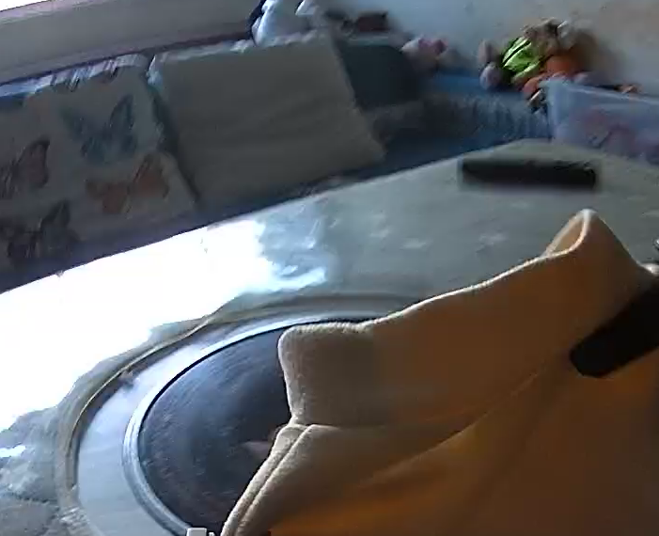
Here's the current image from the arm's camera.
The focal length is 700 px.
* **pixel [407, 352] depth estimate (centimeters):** 16
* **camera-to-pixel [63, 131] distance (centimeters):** 169
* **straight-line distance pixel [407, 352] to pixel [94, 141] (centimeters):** 173
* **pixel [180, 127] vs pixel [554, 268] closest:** pixel [554, 268]
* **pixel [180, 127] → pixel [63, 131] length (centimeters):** 34
